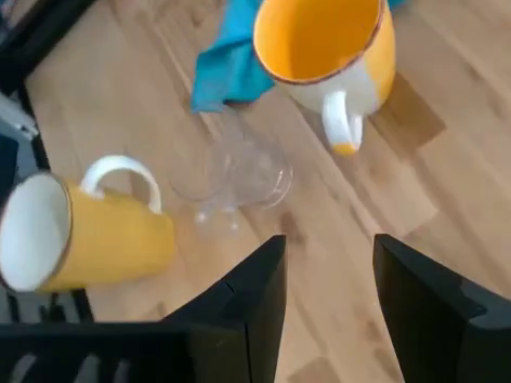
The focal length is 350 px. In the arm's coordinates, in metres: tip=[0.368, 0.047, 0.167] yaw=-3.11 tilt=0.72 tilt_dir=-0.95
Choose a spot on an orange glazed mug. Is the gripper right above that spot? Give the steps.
Orange glazed mug: at (81, 237)
Where the gripper would land: (418, 259)
Offset right in the image: about -0.221 m
Offset up in the image: about 0.014 m
Image right, in the arm's axes = (cos(yaw), sin(yaw)) = (cos(-3.11), sin(-3.11)) = (-1.000, -0.032)
Image up, in the arm's axes = (-sin(yaw), cos(yaw)) = (0.032, -1.000)
Move = offset right * image right + offset up * image up = -0.221 * (-1.000, -0.032) + 0.014 * (0.032, -1.000) = (0.221, -0.007) m
Target = tip + move = (0.368, 0.047) + (0.221, -0.007) = (0.589, 0.040) m
Distance to move = sqrt(0.221^2 + (-0.007)^2) = 0.221 m
Lined up (within 0.02 m)? 0.221 >= 0.02, so no
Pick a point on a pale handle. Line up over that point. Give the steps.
Pale handle: at (341, 122)
Where the gripper would land: (418, 259)
Offset right in the image: about -0.029 m
Offset up in the image: about 0.082 m
Image right, in the arm's axes = (cos(yaw), sin(yaw)) = (cos(-3.11), sin(-3.11)) = (-1.000, -0.032)
Image up, in the arm's axes = (-sin(yaw), cos(yaw)) = (0.032, -1.000)
Move = offset right * image right + offset up * image up = -0.029 * (-1.000, -0.032) + 0.082 * (0.032, -1.000) = (0.032, -0.081) m
Target = tip + move = (0.368, 0.047) + (0.032, -0.081) = (0.400, -0.034) m
Distance to move = sqrt(0.032^2 + (-0.081)^2) = 0.087 m
Already lined up (within 0.02 m)? 0.087 >= 0.02, so no
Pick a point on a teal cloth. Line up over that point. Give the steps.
Teal cloth: at (233, 80)
Where the gripper would land: (418, 259)
Offset right in the image: about -0.159 m
Offset up in the image: about 0.172 m
Image right, in the arm's axes = (cos(yaw), sin(yaw)) = (cos(-3.11), sin(-3.11)) = (-1.000, -0.032)
Image up, in the arm's axes = (-sin(yaw), cos(yaw)) = (0.032, -1.000)
Move = offset right * image right + offset up * image up = -0.159 * (-1.000, -0.032) + 0.172 * (0.032, -1.000) = (0.165, -0.167) m
Target = tip + move = (0.368, 0.047) + (0.165, -0.167) = (0.533, -0.120) m
Distance to move = sqrt(0.165^2 + (-0.167)^2) = 0.235 m
Already lined up (within 0.02 m)? 0.235 >= 0.02, so no
